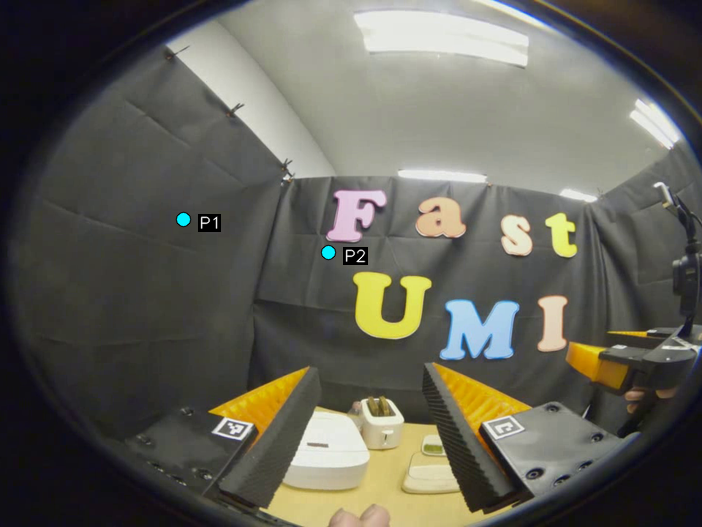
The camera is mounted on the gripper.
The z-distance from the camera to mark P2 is 1.30 m.
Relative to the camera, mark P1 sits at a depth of 0.81 m.
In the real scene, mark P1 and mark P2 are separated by 0.80 m, point to point.
